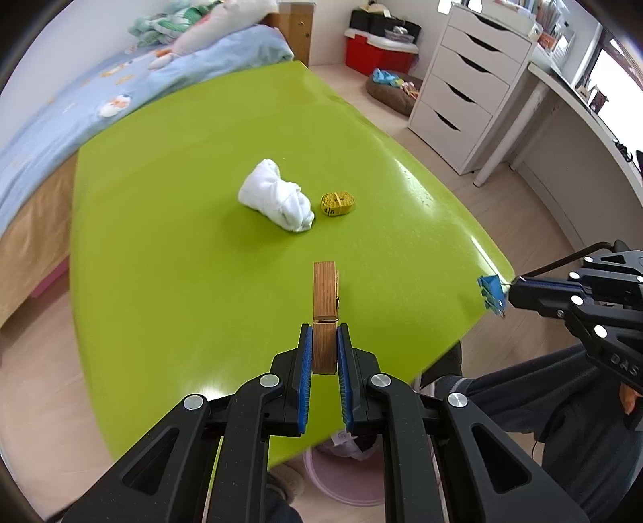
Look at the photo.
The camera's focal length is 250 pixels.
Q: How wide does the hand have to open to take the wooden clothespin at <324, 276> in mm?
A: 13 millimeters
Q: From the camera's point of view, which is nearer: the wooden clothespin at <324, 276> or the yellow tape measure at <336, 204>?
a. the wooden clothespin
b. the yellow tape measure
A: a
